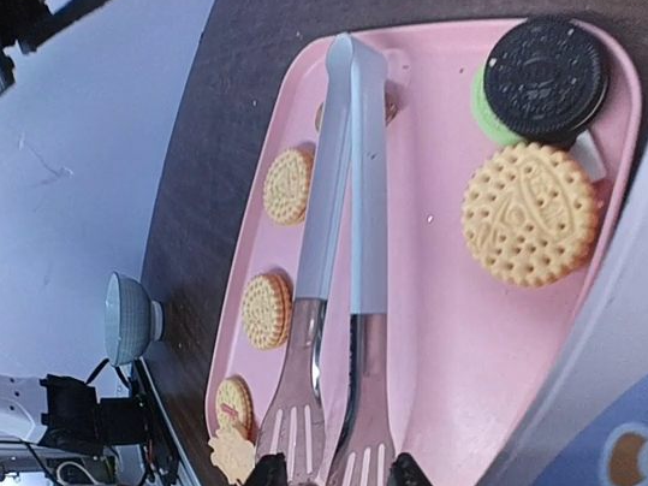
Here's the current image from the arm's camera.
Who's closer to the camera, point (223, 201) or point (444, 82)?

point (444, 82)

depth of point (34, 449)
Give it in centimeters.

34.5

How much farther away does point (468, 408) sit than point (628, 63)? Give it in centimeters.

4.6

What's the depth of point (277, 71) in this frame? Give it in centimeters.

30.3

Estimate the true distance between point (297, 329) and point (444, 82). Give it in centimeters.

13.4

